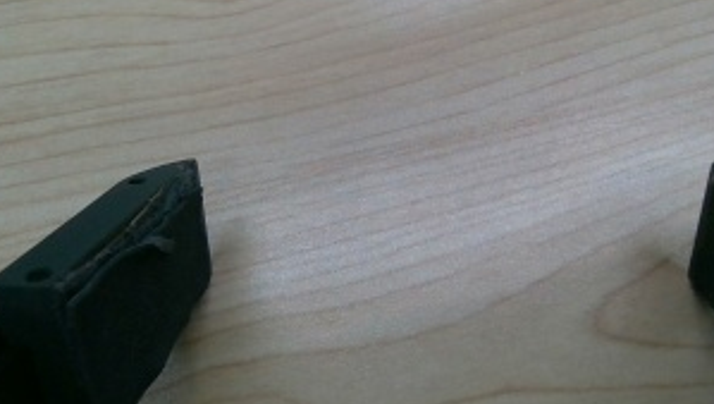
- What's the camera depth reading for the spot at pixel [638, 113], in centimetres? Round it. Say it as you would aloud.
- Eleven centimetres
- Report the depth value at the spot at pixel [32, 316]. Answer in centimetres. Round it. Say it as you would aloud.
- Six centimetres
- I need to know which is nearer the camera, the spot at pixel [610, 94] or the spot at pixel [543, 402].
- The spot at pixel [543, 402]
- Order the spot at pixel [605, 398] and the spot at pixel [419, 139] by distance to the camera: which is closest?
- The spot at pixel [605, 398]
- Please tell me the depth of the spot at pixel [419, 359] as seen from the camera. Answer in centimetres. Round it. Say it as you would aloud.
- Nine centimetres
